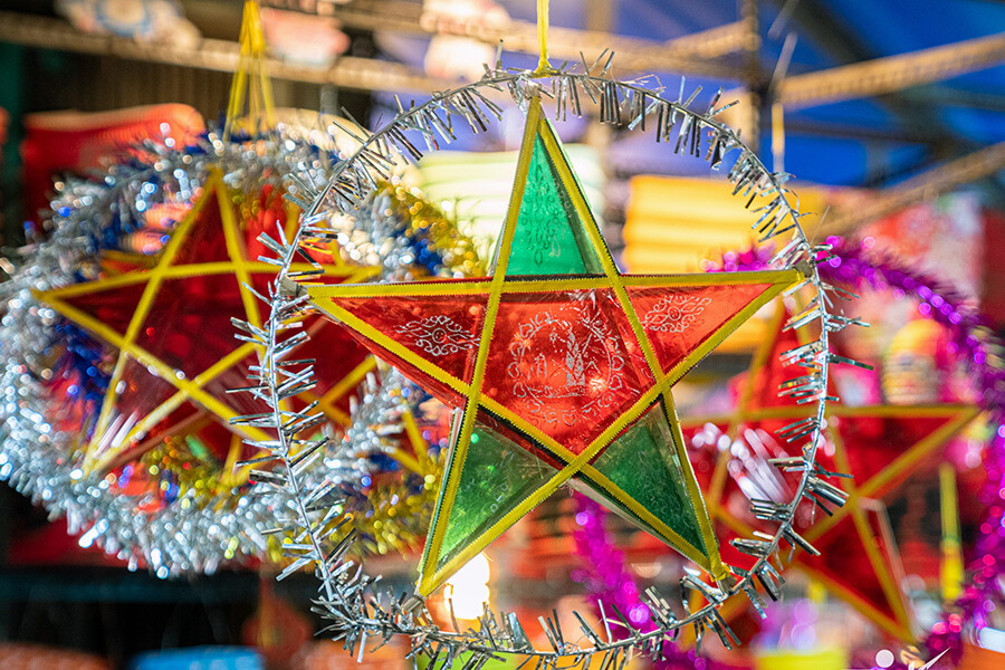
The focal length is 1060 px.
Kindly provide the distance between the yellow wooden strip at pixel (474, 391) and the star-shaped lantern at pixel (556, 370). Answer in cm. Just the number. 6.5
Kindly provide the distance between the spot at pixel (487, 342) and the circular tinsel ring at pixel (345, 195). Answer in cm. Just the number. 13.9
Kindly provide the distance between the spot at pixel (364, 510) and the spot at pixel (107, 257). Answer in cm. Just the number. 36.4
How far is the yellow wooden strip at pixel (474, 391) from me, looking through this camera (cm)? Just the number. 73.6
Depth of the circular tinsel ring at pixel (345, 195) from the viewer (cm)? Just the number. 72.1
From where the camera sits, does the spot at pixel (107, 257) lie nearer than the star-shaped lantern at pixel (556, 370)? no
Does the camera see the spot at pixel (616, 382) at a greater distance than the spot at pixel (364, 510)? no
Looking at this photo, what's the depth of the spot at pixel (487, 342) (cm)? Just the number. 73.5
